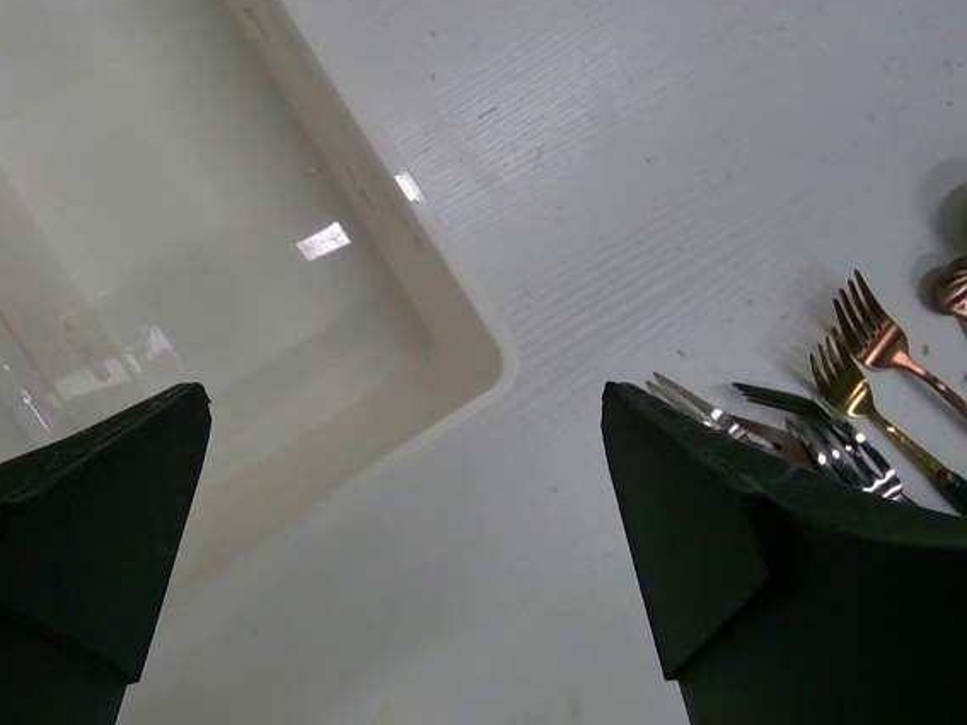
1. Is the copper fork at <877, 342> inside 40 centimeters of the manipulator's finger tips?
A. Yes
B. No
A
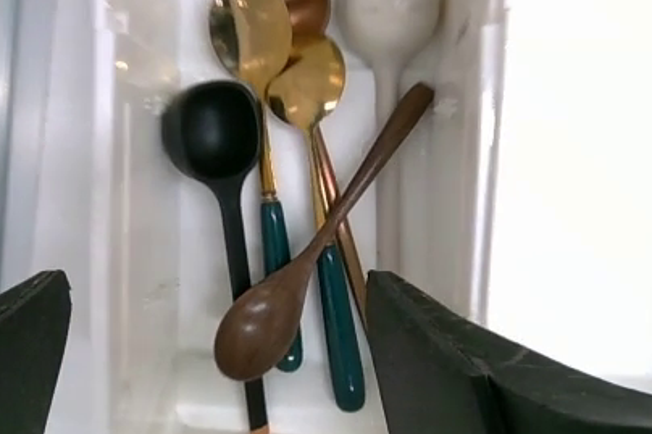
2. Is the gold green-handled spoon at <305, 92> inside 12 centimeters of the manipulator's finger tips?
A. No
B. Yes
A
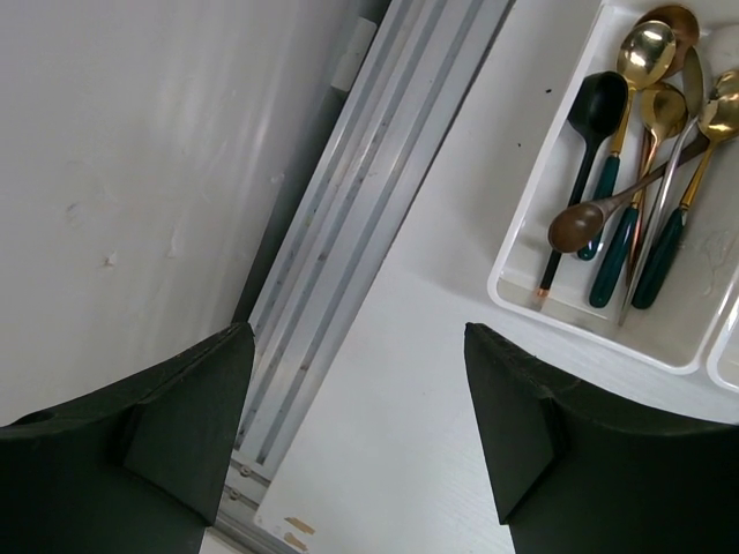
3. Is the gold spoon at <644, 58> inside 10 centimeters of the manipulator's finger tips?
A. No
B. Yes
A
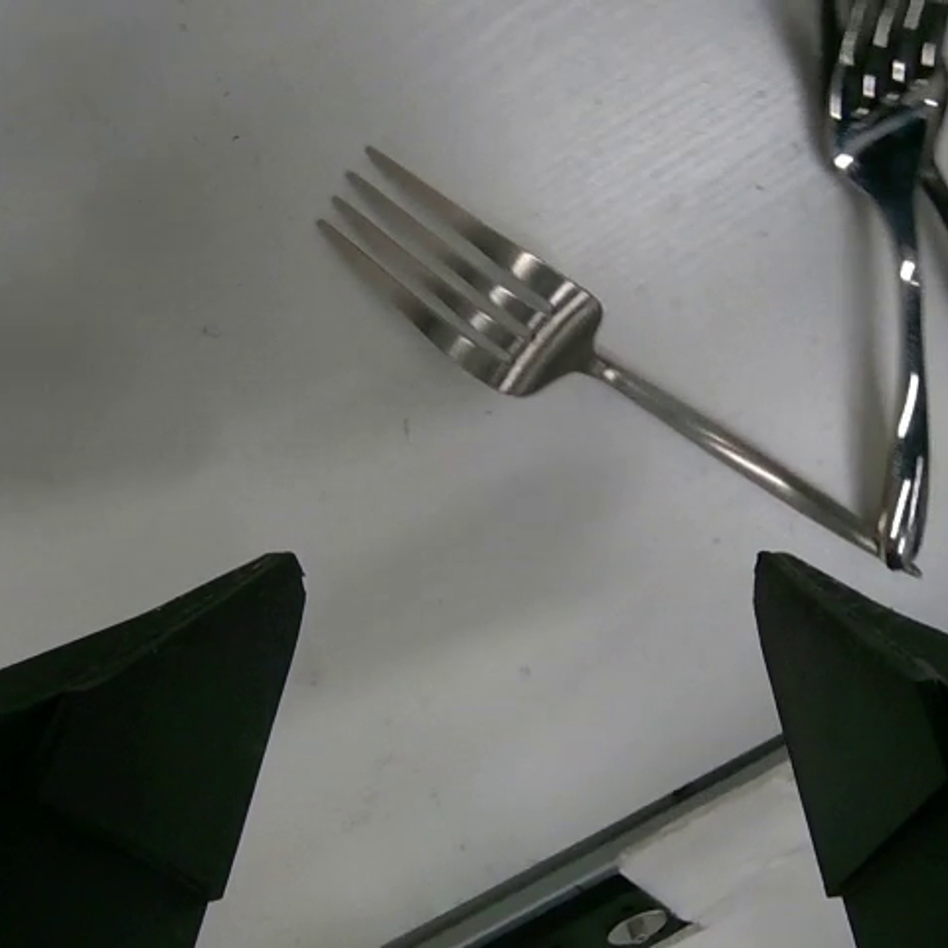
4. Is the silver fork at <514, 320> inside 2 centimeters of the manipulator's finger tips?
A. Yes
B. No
B
